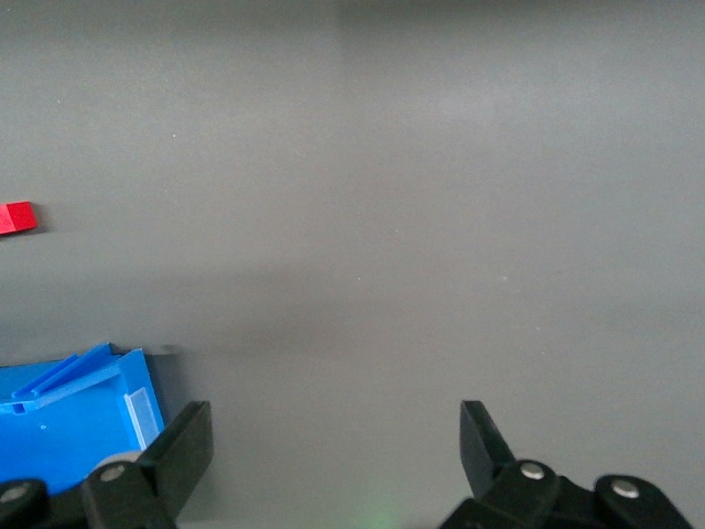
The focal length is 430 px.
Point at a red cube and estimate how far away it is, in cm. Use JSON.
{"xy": [17, 216], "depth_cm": 53.7}
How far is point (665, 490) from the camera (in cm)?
62.3
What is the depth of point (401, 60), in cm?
49.3
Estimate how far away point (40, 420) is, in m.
0.637
